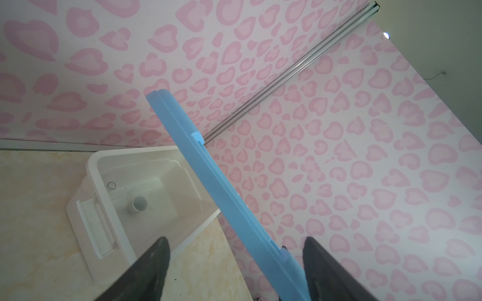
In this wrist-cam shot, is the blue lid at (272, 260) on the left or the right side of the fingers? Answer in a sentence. The side of the gripper that the blue lid at (272, 260) is on is the right.
